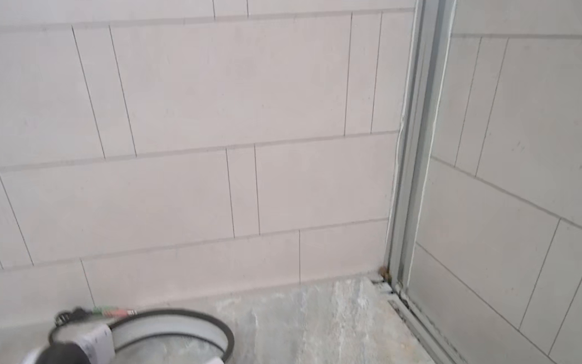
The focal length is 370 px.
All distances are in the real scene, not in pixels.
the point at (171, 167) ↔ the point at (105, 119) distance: 9.0 cm.
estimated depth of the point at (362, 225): 58.4 cm.
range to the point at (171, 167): 48.9 cm.
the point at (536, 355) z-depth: 36.9 cm.
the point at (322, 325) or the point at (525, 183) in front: The point at (525, 183).
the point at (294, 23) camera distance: 47.8 cm.
